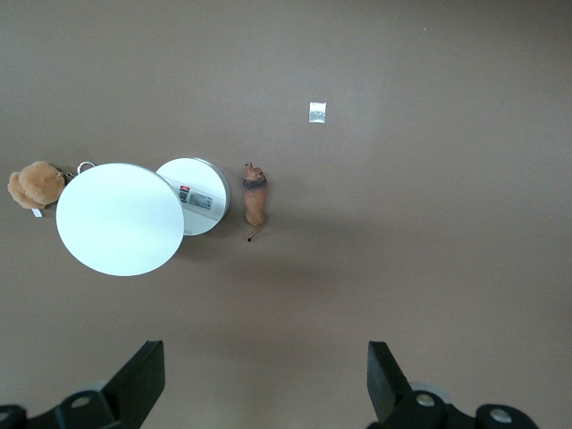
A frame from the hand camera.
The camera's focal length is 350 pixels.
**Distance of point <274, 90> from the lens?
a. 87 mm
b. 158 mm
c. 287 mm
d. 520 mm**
d. 520 mm

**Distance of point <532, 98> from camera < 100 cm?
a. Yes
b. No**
a. Yes

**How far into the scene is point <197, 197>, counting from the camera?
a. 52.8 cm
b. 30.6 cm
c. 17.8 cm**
a. 52.8 cm

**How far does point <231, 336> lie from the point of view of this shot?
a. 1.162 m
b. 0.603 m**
b. 0.603 m

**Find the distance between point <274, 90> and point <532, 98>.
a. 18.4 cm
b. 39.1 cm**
b. 39.1 cm

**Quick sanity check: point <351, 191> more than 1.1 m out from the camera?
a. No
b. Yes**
a. No

